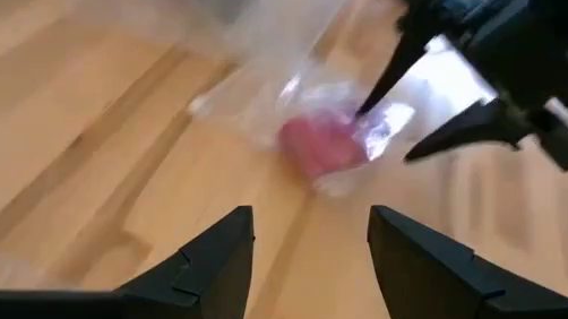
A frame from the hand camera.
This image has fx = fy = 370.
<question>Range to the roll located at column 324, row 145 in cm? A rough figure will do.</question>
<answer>30 cm.</answer>
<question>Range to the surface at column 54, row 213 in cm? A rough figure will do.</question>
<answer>22 cm.</answer>
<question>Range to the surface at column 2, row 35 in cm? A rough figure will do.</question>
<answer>27 cm.</answer>
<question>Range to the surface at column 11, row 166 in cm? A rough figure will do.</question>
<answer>22 cm.</answer>
